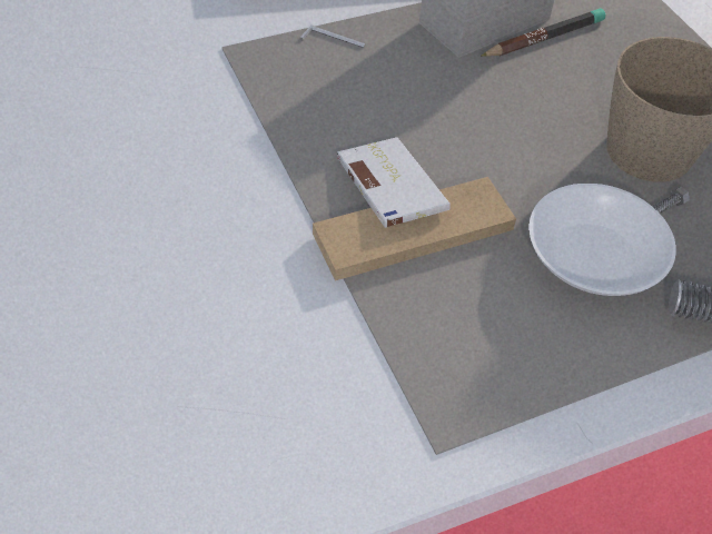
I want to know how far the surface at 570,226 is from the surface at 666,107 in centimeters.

12.1 cm

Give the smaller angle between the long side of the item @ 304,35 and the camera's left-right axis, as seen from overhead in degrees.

26°

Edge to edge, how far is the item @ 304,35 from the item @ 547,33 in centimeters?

7.9 cm

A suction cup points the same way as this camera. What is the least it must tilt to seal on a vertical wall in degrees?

51°

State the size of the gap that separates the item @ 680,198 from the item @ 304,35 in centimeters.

22.1 cm

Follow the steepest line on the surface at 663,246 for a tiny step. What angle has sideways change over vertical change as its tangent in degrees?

37°

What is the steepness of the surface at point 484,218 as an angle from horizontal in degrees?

0°

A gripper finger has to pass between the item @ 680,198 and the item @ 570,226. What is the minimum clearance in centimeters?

1.2 cm

